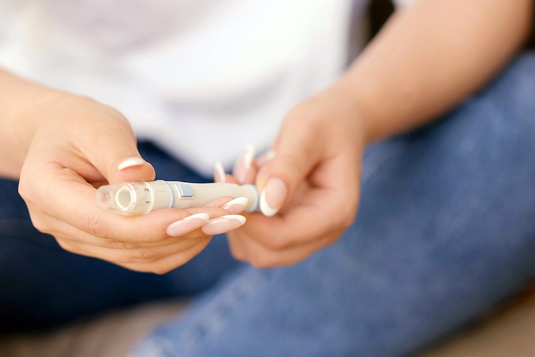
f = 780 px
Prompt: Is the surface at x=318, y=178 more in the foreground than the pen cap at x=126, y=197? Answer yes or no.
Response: No.

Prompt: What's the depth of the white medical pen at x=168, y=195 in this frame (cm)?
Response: I'd estimate 45.1 cm.

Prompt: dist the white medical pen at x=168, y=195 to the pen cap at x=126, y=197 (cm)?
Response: approx 3.0 cm

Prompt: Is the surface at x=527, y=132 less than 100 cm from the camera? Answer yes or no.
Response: Yes.

